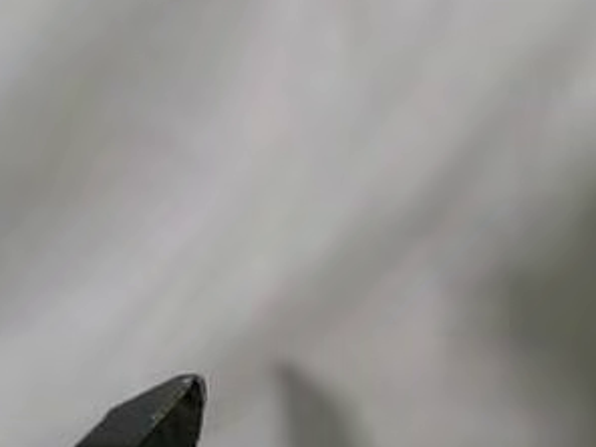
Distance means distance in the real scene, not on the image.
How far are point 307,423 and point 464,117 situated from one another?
0.067m

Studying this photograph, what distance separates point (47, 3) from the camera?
0.138 m

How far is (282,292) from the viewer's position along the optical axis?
0.481 ft

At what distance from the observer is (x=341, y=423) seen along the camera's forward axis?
0.519 feet

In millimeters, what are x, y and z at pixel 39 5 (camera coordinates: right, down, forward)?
(-41, -34, 139)

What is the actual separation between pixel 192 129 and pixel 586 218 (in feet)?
0.226

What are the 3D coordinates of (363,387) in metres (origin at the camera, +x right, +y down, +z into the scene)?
(0.012, 0.032, 0.155)

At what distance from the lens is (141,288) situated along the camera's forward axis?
15.1 centimetres

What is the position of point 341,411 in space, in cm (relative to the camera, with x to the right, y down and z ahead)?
(0.8, 3.7, 15.7)

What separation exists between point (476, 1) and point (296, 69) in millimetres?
31

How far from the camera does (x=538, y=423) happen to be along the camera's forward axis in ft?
0.490

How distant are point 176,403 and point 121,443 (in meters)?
0.013

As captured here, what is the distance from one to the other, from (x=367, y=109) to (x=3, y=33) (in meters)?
0.060

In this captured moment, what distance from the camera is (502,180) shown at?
13.7 centimetres

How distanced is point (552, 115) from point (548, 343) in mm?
41

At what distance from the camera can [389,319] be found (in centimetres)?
14.8

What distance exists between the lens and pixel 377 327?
0.490ft

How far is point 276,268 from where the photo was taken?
0.478ft
